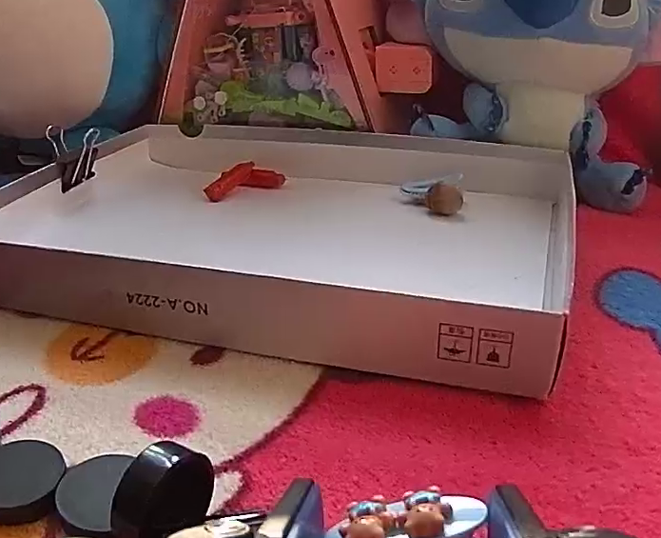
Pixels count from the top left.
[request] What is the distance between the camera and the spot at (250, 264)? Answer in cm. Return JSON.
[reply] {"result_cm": 35.5}
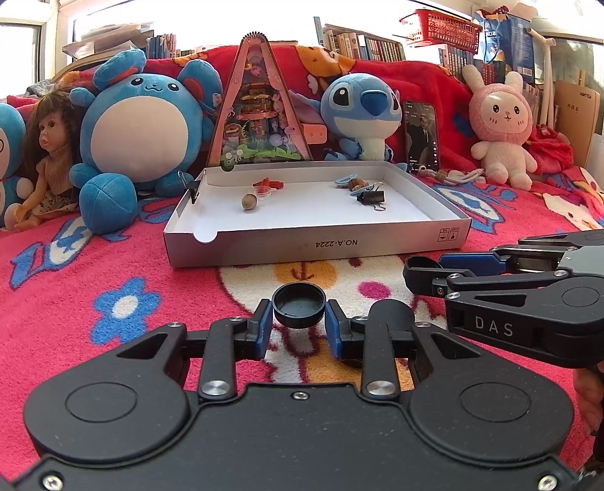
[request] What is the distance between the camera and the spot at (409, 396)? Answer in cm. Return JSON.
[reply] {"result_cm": 5.6}
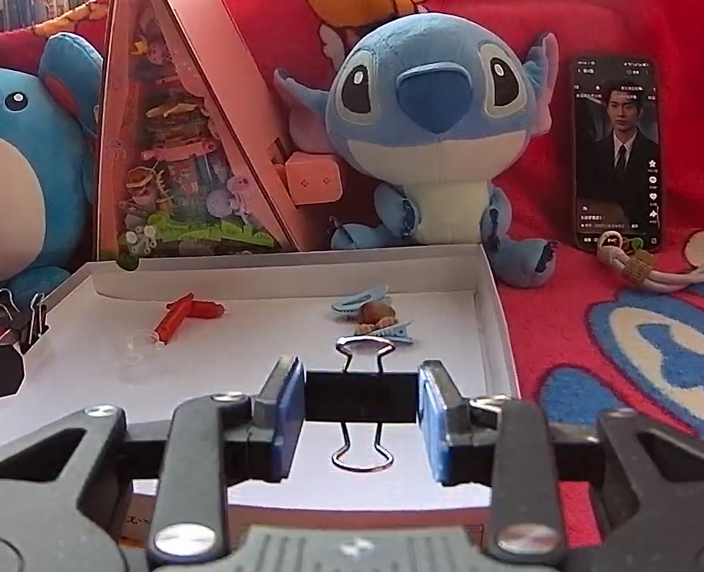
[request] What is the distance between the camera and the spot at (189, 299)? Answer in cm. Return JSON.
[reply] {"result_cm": 39.6}
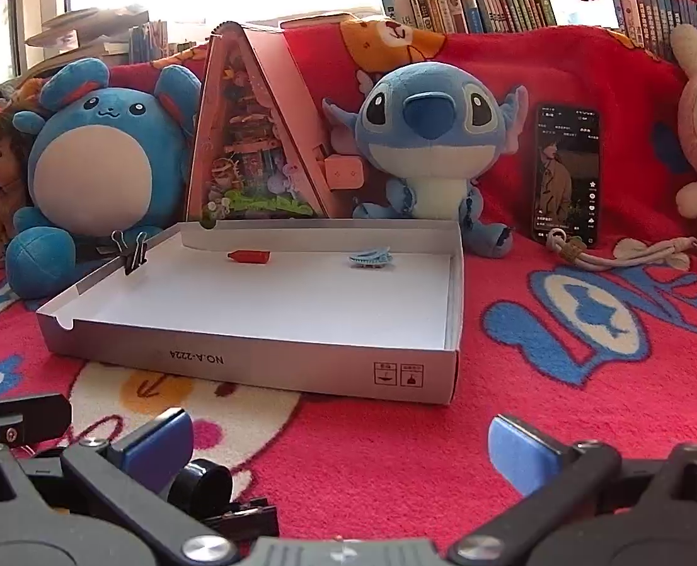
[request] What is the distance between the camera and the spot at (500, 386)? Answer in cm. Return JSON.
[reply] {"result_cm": 26.1}
